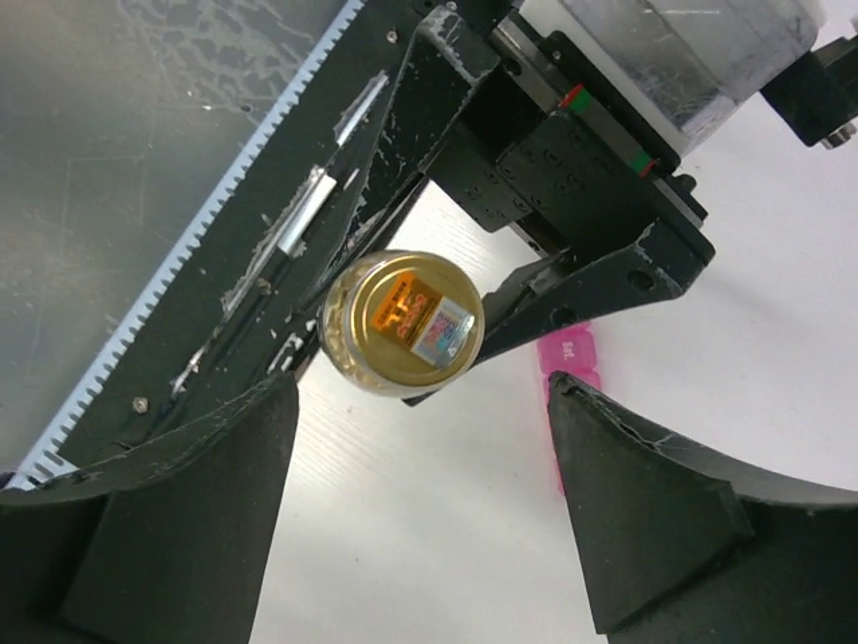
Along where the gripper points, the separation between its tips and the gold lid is 1.0 centimetres.
